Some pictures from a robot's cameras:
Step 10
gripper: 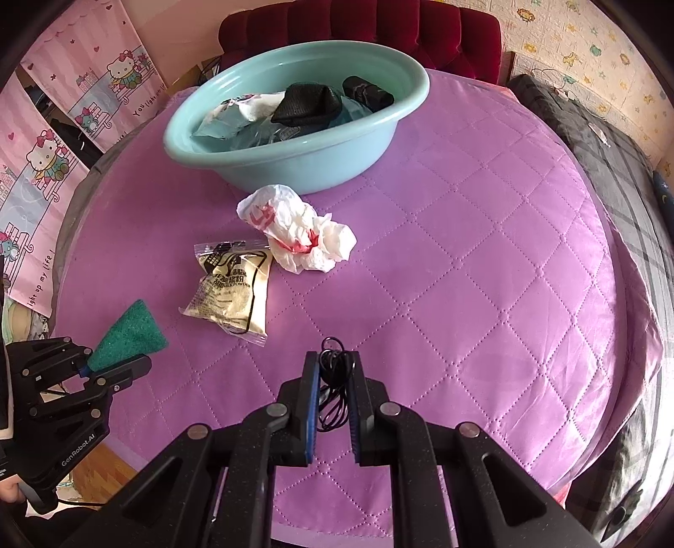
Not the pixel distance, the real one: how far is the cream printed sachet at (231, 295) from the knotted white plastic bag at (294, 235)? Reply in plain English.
As the crow flies, the cream printed sachet at (231, 295) to the knotted white plastic bag at (294, 235) is 69 mm.
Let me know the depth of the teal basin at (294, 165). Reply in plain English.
The depth of the teal basin at (294, 165) is 177 mm.
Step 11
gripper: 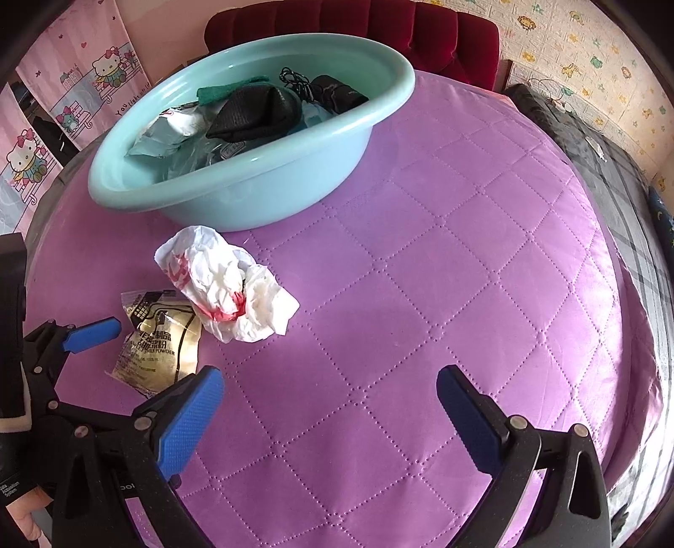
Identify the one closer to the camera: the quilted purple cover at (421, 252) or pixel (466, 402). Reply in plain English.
Of the quilted purple cover at (421, 252) and pixel (466, 402), the lower depth value goes to pixel (466, 402).
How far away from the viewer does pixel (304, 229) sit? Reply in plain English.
Along the camera's viewing axis, pixel (304, 229) is 190 mm out.
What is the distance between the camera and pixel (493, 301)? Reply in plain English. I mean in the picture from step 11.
Seen from the camera, pixel (493, 301) lies at a depth of 152 mm.
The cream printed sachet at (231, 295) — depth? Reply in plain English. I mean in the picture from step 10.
Measured from the camera, the cream printed sachet at (231, 295) is 194 mm away.
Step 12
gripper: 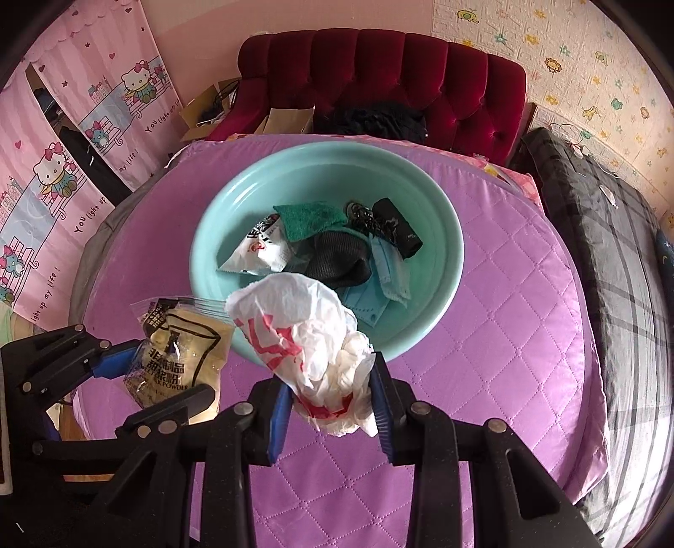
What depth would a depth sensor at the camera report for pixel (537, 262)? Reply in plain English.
In this image, the depth of pixel (537, 262) is roughly 287 mm.
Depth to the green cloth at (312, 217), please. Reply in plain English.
The green cloth at (312, 217) has a depth from the camera of 258 mm.
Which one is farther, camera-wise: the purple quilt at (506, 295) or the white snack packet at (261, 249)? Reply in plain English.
Between the white snack packet at (261, 249) and the purple quilt at (506, 295), the one that lies farther from the camera is the purple quilt.
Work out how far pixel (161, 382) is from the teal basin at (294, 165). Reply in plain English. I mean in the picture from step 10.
Pixel (161, 382) and the teal basin at (294, 165) sit about 230 mm from each other.
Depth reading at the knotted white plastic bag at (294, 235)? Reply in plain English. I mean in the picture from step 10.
The distance from the camera to the knotted white plastic bag at (294, 235) is 182 mm.
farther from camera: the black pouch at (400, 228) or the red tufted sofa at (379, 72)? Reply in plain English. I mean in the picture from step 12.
Of the black pouch at (400, 228) and the red tufted sofa at (379, 72), the one with the larger depth is the red tufted sofa.
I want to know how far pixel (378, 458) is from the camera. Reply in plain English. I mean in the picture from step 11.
Pixel (378, 458) has a depth from the camera of 127 mm.
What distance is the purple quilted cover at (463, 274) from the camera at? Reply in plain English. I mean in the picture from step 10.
Along the camera's viewing axis, the purple quilted cover at (463, 274) is 190 mm out.
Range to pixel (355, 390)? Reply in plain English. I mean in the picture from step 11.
The distance between the lens and pixel (355, 390) is 144 mm.
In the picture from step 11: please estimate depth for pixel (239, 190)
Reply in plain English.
By my estimate, pixel (239, 190) is 123 mm from the camera.
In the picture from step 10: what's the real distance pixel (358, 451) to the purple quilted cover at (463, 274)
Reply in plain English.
The vector from pixel (358, 451) to the purple quilted cover at (463, 274) has a length of 168 mm.
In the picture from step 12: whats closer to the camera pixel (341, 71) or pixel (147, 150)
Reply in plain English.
Comparing pixel (341, 71) with pixel (147, 150), the nearer to the camera is pixel (341, 71).
